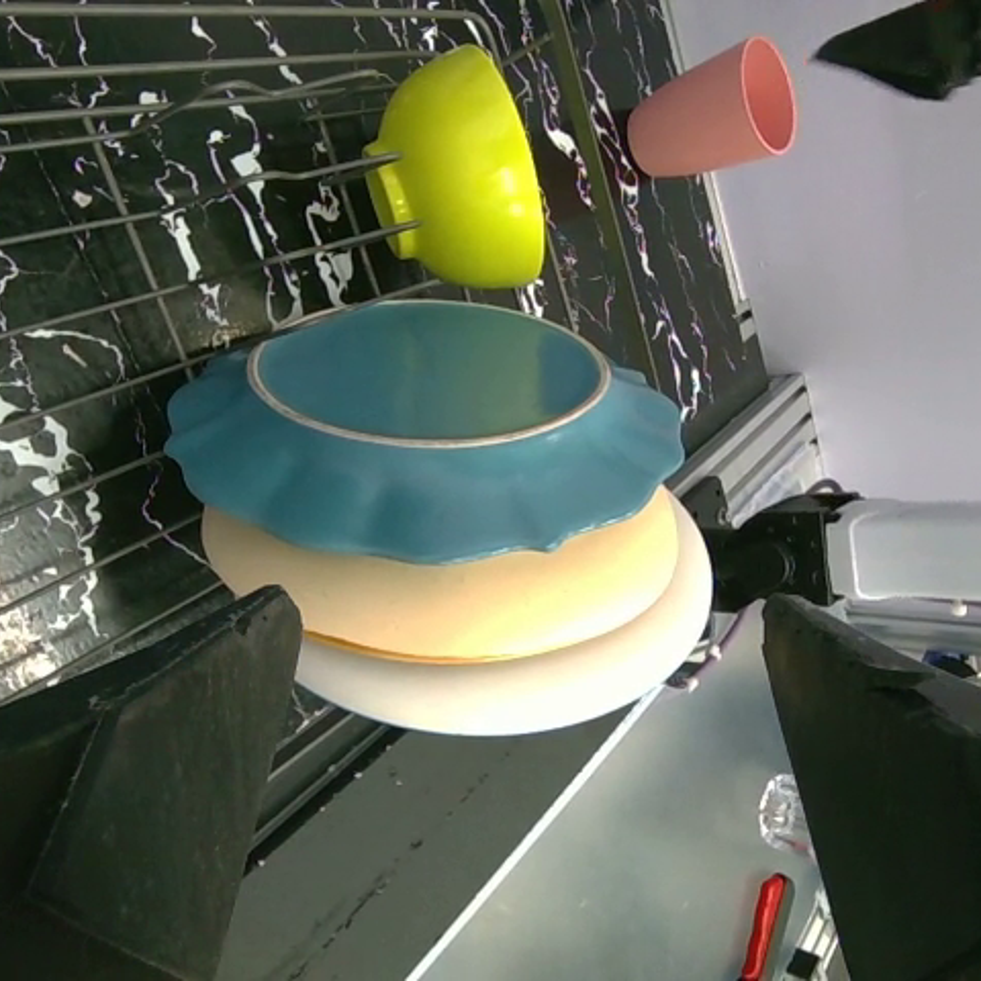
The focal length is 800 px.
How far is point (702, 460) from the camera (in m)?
0.681
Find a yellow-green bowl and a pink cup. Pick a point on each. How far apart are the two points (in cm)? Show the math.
Yellow-green bowl: at (462, 178), depth ≈ 33.8 cm
Pink cup: at (726, 113), depth ≈ 53.4 cm
Offset in the image plane ≈ 20.0 cm
Depth offset = 53.4 − 33.8 = 19.6 cm
Distance = √(offset in the image plane² + depth offset²) = √(20.0² + 19.6²) = 28.0 cm
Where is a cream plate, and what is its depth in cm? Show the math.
Pixel: (511, 603)
Opposite edges: (232, 590), (673, 570)
Span in the image = √((673 − 232)² + (590 − 570)²) = 441 px
Physical span ≈ 16.1 cm
Distance from the camera = focal length × physical span ÷ span in the image = 800 × 16.1 ÷ 441 = 29.2 cm
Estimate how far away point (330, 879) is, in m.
0.401
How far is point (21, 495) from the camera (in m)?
0.306
